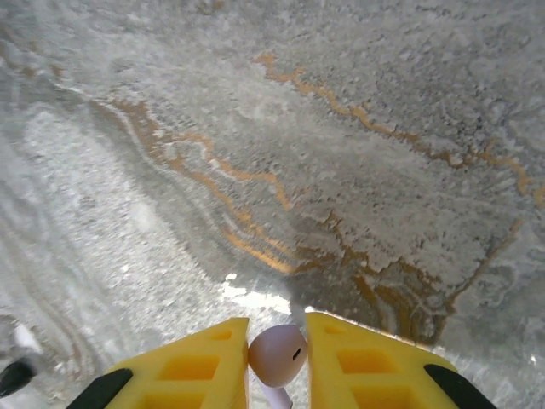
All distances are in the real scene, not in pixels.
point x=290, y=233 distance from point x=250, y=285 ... 2.5 centimeters
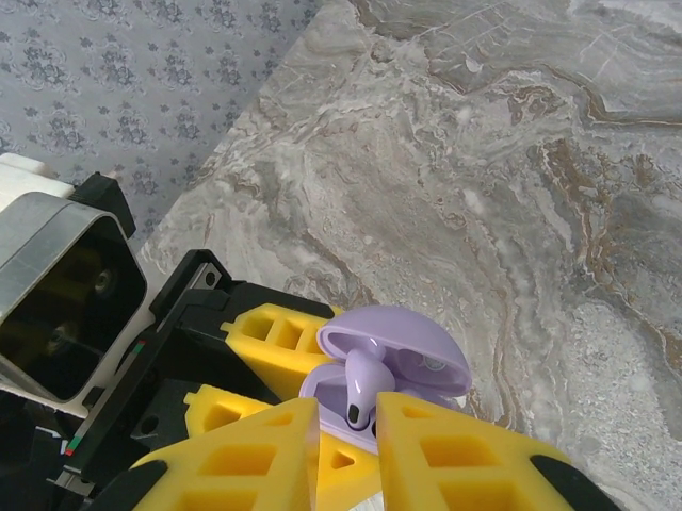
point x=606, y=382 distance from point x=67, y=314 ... 32.9 centimeters
